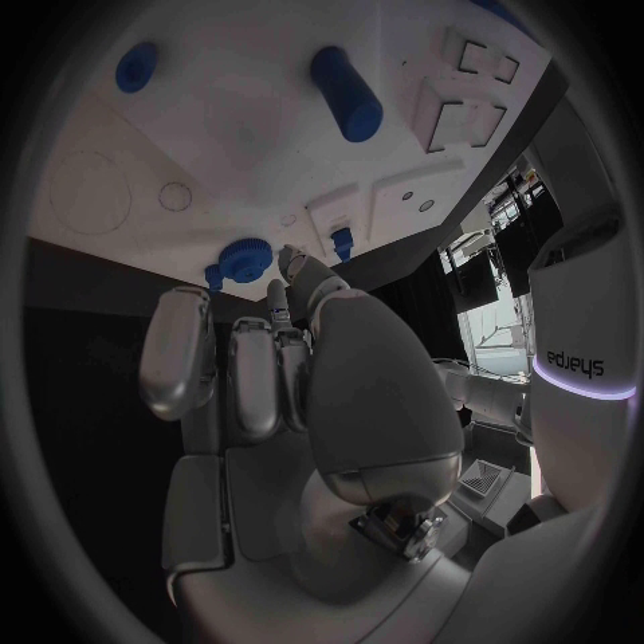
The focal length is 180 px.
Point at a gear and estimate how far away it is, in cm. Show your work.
Pixel: (242, 259)
Edge pixels: (239, 240), (252, 281)
Size in pixels = sqrt((252 - 239)**2 + (281 - 240)**2) = 43 px
Actual size ~ 4.3 cm
Distance from the camera = focal length * actual size / size in pixels = 180 * 4.3 / 43 = 18.0 cm
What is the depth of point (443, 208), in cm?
21.5
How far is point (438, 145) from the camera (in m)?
0.089
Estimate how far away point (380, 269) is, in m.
0.445
